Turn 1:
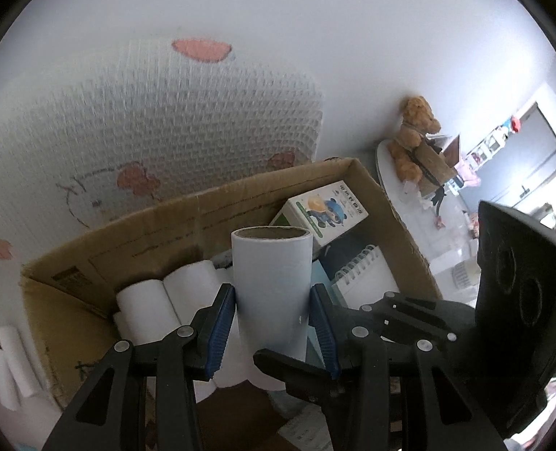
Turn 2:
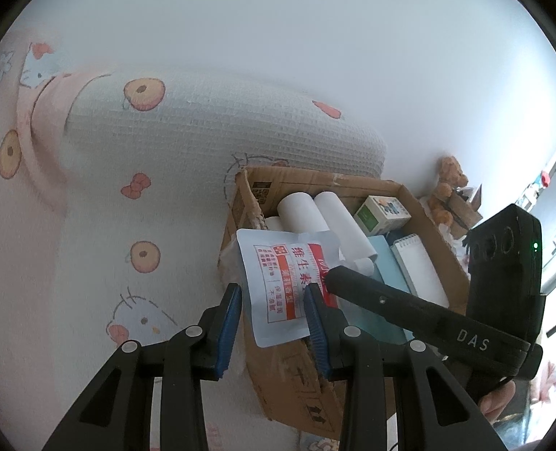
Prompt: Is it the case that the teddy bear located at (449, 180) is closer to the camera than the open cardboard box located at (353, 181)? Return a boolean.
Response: false

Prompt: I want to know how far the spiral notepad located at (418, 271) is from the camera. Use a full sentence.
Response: Judging by eye, the spiral notepad located at (418, 271) is 28.0 cm from the camera.

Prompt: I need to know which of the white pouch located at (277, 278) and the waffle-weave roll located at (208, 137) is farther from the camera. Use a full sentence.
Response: Ranking the white pouch located at (277, 278) and the waffle-weave roll located at (208, 137) by depth, the farther comes out as the waffle-weave roll.

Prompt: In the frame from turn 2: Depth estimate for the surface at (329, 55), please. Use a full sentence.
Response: The surface at (329, 55) has a depth from the camera of 32.5 cm.

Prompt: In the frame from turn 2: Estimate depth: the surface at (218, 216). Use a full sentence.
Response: The surface at (218, 216) has a depth from the camera of 39.3 cm.

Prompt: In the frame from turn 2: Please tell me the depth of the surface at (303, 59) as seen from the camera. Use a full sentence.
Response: The camera sees the surface at (303, 59) at a depth of 32.2 cm.

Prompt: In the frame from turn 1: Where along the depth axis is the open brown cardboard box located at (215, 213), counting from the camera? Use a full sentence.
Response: The open brown cardboard box located at (215, 213) lies at roughly 15.4 cm from the camera.

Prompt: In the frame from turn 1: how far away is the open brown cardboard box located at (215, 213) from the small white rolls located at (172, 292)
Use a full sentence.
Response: The direct distance between the small white rolls located at (172, 292) and the open brown cardboard box located at (215, 213) works out to 7.3 cm.

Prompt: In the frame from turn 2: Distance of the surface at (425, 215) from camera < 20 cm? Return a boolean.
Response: false

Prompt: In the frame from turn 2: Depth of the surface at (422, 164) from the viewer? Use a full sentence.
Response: The distance from the camera to the surface at (422, 164) is 63.9 cm.

